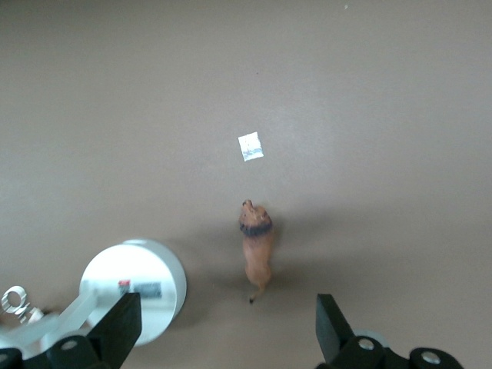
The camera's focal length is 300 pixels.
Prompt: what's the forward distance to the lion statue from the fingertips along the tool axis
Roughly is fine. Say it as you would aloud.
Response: fourteen centimetres

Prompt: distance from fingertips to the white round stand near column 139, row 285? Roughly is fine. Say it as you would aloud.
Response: twenty-two centimetres

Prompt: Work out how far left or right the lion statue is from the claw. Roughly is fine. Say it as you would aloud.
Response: two centimetres to the right

